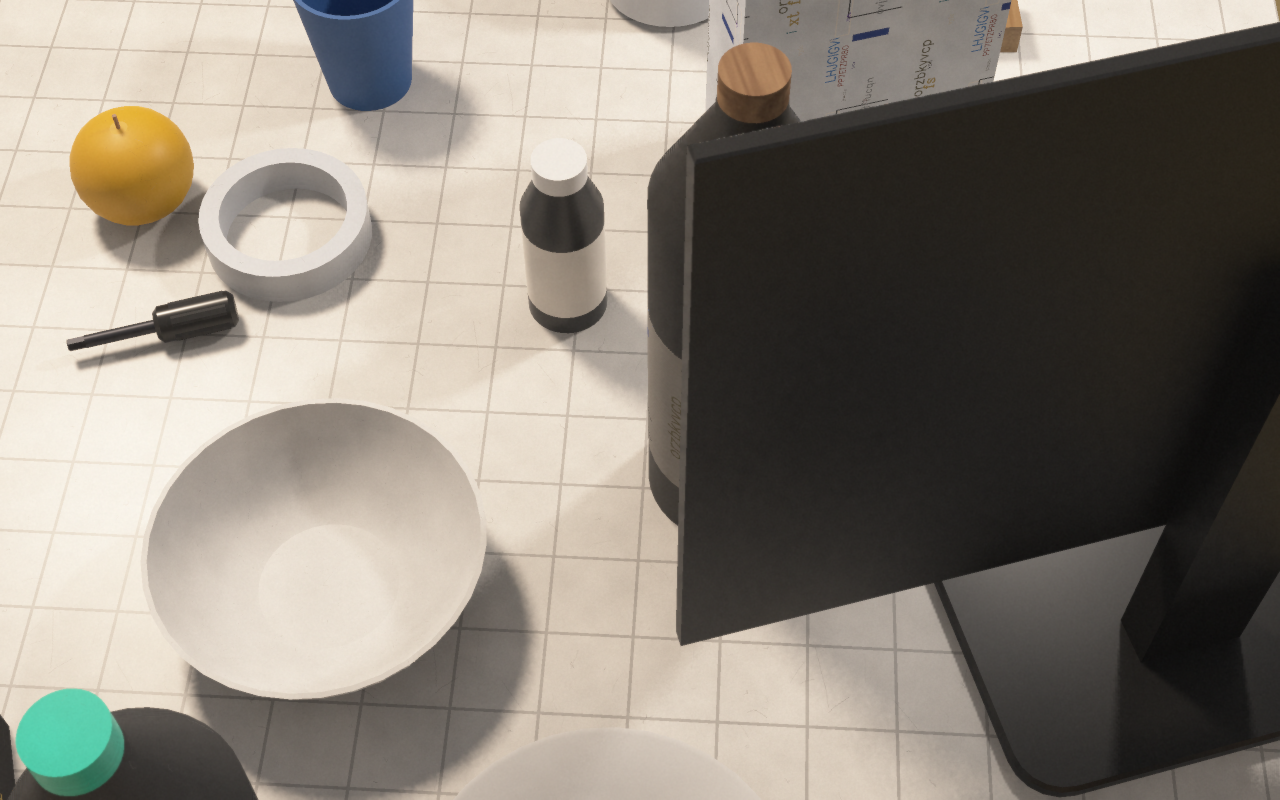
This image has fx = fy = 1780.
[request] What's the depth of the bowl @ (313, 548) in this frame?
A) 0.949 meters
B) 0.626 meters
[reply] A) 0.949 meters
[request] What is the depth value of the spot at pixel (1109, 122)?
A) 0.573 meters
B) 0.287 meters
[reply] A) 0.573 meters
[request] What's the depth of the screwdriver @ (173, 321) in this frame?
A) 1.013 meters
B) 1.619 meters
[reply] A) 1.013 meters
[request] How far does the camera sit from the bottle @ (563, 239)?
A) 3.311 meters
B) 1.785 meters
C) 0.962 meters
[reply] C) 0.962 meters
